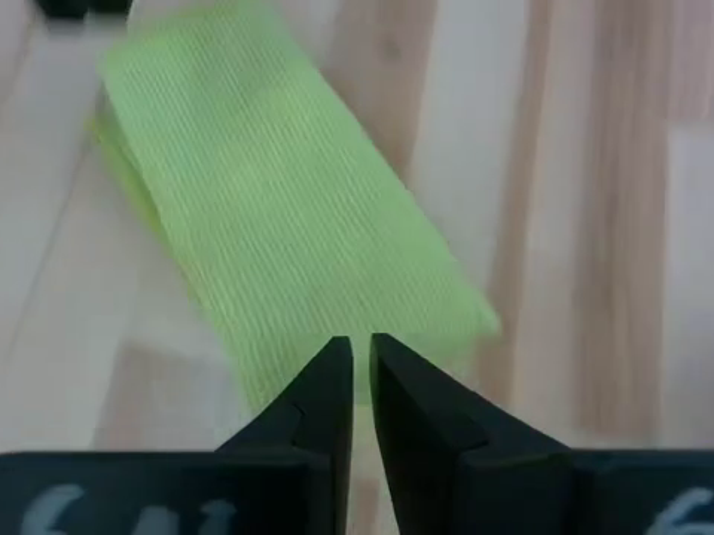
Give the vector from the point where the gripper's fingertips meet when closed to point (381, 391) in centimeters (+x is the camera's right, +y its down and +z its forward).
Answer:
(0.4, 0.3, -1.8)

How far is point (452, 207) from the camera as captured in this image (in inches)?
6.95

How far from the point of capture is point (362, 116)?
18.9 cm

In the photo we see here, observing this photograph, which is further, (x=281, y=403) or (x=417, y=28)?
(x=417, y=28)

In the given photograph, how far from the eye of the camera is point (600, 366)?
160 millimetres

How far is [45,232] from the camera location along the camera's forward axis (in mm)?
179

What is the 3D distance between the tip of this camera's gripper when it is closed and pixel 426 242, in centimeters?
6.8

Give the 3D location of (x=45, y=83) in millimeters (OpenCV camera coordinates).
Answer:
(-137, -81, 199)

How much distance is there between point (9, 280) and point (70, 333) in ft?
0.117

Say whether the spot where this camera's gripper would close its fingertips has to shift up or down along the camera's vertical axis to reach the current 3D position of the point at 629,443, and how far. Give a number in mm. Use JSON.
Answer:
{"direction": "down", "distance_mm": 34}

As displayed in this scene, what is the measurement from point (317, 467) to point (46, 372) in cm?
16.8

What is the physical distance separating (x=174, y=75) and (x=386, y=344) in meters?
0.147

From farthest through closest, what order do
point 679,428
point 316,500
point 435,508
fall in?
point 679,428, point 435,508, point 316,500

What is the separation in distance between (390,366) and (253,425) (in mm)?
31

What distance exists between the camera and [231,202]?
17.0cm

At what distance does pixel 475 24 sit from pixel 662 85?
73 mm

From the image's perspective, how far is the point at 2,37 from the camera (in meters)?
0.208

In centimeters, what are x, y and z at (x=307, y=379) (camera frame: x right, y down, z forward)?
(-0.8, 1.9, 7.9)

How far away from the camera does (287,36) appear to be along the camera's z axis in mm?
189

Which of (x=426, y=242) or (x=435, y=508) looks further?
(x=426, y=242)

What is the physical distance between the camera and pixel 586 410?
6.14 inches

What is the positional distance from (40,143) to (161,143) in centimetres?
6.1

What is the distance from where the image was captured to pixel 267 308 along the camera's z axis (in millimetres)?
160

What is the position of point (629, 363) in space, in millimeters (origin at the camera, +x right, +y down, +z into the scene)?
(86, 30, 160)

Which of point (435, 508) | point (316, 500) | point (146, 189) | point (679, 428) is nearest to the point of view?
point (316, 500)

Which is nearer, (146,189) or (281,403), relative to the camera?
(281,403)

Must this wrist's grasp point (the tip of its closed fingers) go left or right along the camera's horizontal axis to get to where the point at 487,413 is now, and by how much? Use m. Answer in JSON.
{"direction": "right", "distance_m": 0.018}
